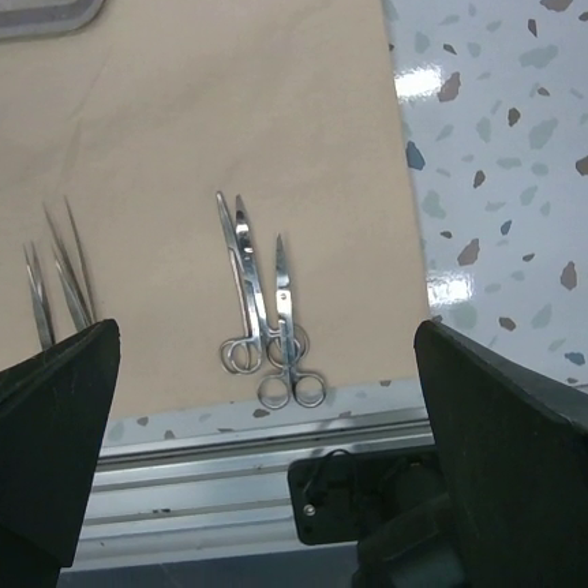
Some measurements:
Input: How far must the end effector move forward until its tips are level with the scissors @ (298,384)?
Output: 11.7 centimeters
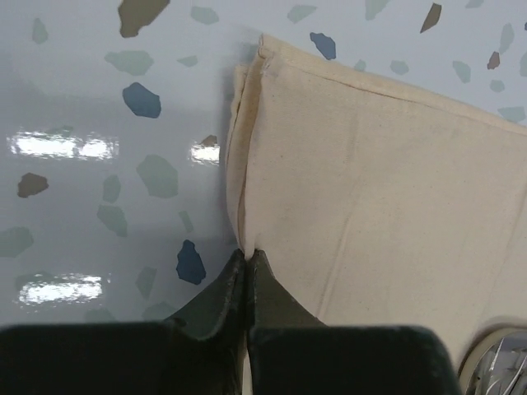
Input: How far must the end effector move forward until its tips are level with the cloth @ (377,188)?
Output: 3.7 centimeters
